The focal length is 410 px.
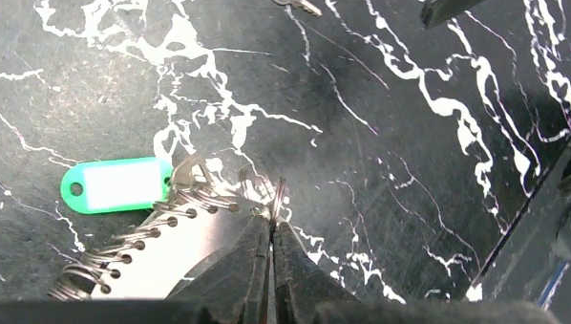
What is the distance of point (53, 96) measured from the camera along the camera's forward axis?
0.174 metres

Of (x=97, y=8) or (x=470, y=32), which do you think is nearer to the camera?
(x=97, y=8)

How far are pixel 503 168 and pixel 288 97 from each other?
178 mm

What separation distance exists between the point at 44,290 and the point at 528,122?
330mm

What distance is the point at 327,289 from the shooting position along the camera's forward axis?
0.266 ft

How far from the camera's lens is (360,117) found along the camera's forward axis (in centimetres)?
24.4

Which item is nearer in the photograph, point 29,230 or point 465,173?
point 29,230

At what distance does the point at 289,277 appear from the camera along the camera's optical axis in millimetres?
87

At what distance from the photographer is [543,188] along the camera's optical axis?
12.75 inches

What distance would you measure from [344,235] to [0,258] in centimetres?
16.8

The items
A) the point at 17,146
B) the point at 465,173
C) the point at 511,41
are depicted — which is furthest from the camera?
the point at 511,41

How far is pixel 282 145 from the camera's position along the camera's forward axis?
0.727 ft

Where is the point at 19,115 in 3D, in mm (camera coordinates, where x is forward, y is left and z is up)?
(168, 110, 19)

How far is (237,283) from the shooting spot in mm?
84

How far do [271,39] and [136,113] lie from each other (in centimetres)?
8.1

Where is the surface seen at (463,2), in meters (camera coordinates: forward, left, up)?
(0.146, -0.062, 0.055)

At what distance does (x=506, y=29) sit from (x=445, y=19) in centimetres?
19.1

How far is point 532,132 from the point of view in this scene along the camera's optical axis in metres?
0.315

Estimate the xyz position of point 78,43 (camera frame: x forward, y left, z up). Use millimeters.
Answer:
(179, 90, 52)

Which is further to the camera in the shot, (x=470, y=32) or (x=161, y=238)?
(x=470, y=32)

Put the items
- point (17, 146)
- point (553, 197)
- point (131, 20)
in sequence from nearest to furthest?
point (17, 146)
point (131, 20)
point (553, 197)

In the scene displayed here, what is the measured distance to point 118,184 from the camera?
6.94 inches

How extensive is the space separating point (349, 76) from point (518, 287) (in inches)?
8.33
